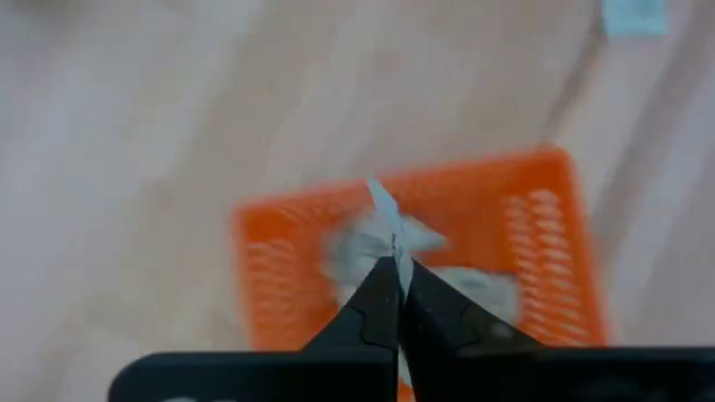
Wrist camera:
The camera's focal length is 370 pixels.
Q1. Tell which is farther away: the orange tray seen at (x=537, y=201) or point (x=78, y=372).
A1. point (x=78, y=372)

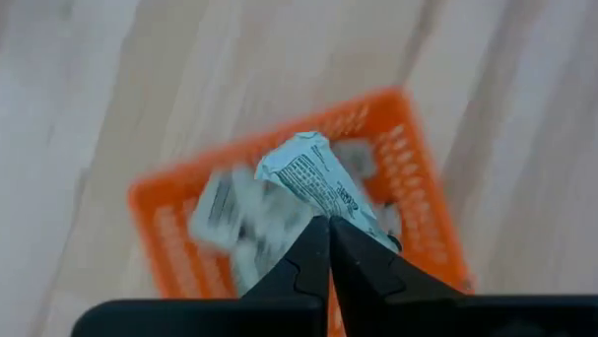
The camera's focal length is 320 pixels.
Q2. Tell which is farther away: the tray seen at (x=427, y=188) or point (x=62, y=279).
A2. point (x=62, y=279)

